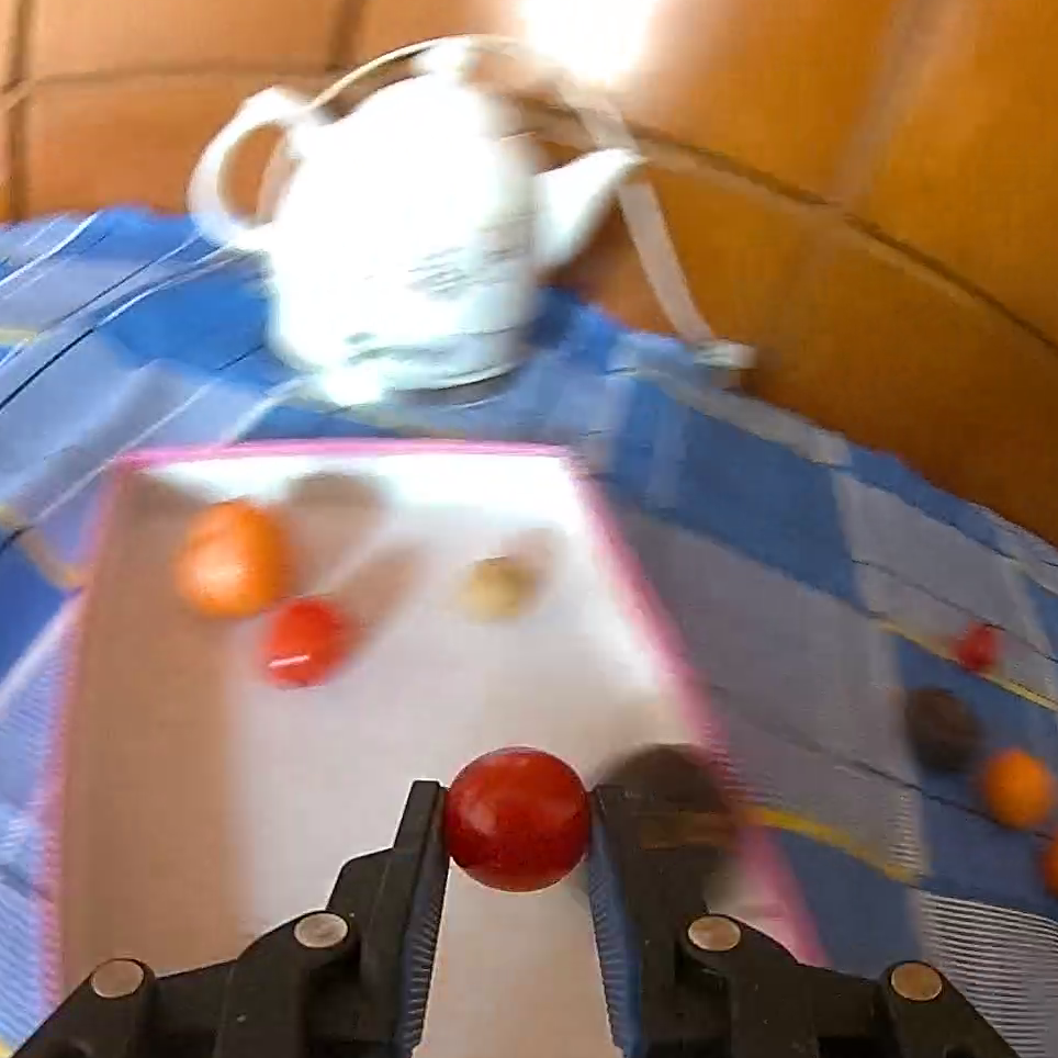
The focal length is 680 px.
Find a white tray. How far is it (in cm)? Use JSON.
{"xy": [216, 799], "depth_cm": 18.1}
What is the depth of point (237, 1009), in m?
0.061
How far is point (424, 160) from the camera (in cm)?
26.2
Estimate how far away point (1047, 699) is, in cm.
33.3
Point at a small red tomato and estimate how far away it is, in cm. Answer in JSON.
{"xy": [515, 809], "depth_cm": 10.8}
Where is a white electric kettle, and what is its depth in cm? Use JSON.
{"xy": [411, 239], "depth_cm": 27.9}
